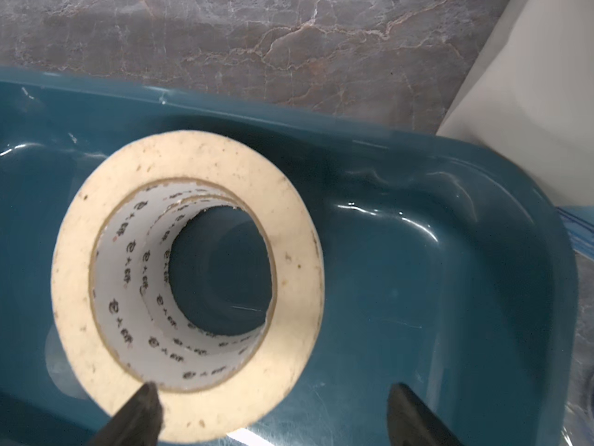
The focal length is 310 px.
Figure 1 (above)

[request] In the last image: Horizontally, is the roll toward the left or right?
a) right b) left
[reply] b) left
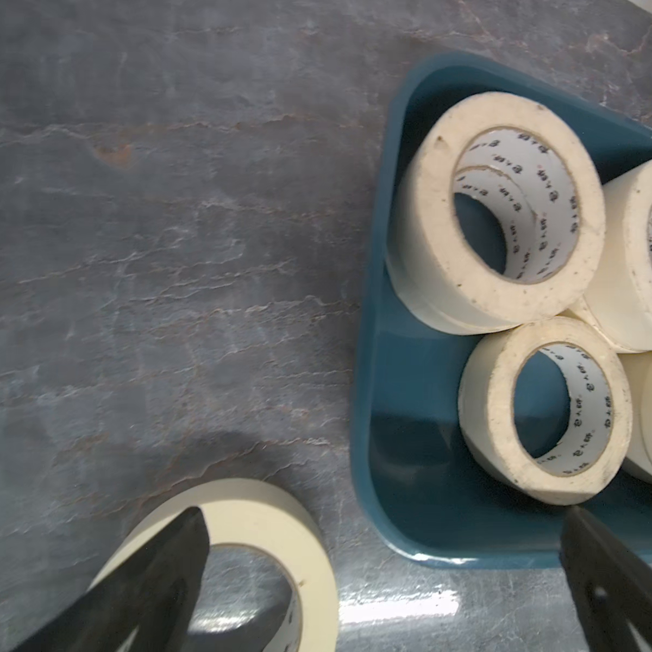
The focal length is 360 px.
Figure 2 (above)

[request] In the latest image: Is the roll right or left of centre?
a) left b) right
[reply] b) right
